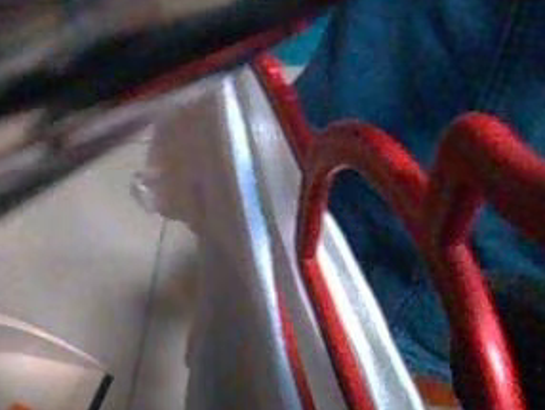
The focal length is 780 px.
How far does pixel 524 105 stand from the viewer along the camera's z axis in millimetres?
364

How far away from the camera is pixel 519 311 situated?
8.1 cm

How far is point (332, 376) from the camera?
166 millimetres

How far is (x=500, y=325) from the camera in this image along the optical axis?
82 millimetres

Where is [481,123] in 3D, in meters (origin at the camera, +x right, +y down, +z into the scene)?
(0.020, -0.008, 0.078)

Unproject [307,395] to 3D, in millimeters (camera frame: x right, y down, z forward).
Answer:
(7, 42, 172)

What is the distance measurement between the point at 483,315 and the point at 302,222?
3.23 inches

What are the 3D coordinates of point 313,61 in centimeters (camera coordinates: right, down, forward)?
(2.3, -8.6, 47.4)

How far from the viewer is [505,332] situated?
0.270 feet

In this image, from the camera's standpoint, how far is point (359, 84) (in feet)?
1.438

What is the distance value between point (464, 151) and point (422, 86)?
346 millimetres

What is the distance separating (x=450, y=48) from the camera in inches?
15.35

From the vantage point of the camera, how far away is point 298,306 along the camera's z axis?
177 mm

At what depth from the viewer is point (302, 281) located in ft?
0.581
